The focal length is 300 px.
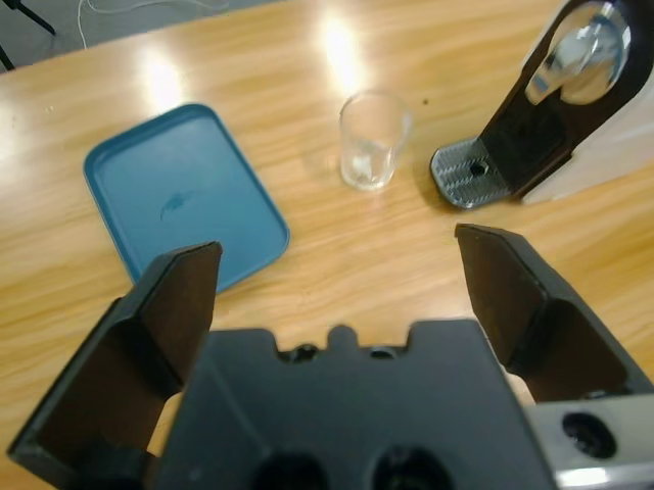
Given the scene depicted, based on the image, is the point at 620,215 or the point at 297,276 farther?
the point at 620,215

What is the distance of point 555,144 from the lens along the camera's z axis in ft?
0.89

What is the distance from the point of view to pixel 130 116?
1.263ft

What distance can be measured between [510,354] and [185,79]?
19.24 inches

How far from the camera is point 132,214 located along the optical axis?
1.143 feet

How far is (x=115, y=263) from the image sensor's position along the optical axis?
33.3cm

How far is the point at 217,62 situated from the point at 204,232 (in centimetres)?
25.0

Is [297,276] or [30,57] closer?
[297,276]

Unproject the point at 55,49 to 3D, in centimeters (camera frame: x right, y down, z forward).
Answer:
(-130.0, -100.6, 135.1)

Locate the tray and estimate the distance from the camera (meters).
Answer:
(185,199), 0.355 meters

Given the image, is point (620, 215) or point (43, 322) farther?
point (620, 215)

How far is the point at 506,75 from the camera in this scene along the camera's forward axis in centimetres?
42.1

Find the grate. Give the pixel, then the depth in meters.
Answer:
[470, 174], 0.348 meters

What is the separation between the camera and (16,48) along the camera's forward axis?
1.35 metres

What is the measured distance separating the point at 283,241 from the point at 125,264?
0.557 feet

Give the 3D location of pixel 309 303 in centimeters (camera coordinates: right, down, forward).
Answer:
(-2.7, 4.2, 32.8)

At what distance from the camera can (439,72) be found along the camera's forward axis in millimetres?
419

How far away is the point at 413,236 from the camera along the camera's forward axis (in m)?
0.35

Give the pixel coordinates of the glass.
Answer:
(373, 139)

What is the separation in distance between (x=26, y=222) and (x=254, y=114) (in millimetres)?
297

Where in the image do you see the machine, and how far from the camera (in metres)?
(572,92), 0.226 metres
